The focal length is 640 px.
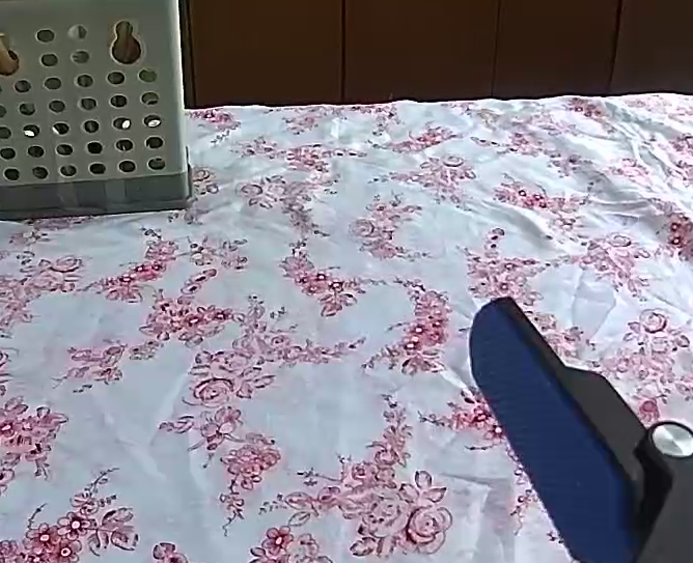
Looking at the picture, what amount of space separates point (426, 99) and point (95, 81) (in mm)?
1414

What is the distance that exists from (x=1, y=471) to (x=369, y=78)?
58.93 inches

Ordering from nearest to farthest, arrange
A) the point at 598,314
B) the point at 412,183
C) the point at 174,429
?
the point at 174,429 → the point at 598,314 → the point at 412,183

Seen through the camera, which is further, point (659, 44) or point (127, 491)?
point (659, 44)

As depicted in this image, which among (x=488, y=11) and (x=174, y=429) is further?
(x=488, y=11)

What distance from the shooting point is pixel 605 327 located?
314 millimetres

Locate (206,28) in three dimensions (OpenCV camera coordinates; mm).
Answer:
(-328, -606, 1428)

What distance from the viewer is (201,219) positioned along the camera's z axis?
379mm

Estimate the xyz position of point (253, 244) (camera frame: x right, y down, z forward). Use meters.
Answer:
(-0.053, -0.021, 0.362)

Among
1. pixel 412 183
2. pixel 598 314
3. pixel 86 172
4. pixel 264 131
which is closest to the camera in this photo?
pixel 598 314

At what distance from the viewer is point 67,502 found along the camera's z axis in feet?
0.720

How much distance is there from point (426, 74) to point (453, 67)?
2.97 inches

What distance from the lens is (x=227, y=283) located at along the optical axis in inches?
13.07

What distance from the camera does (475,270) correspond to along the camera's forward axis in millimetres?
351

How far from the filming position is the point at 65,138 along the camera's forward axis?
34.1cm

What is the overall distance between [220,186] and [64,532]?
25.8 centimetres

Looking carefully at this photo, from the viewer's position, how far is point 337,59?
1.536 meters

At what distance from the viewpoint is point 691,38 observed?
65.33 inches

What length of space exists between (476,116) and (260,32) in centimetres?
109.4

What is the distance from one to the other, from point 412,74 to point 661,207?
50.79 inches

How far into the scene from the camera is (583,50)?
1.624 m

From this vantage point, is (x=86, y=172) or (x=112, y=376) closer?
(x=112, y=376)

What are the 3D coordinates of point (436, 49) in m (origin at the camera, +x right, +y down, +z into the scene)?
(0.244, -0.578, 1.559)
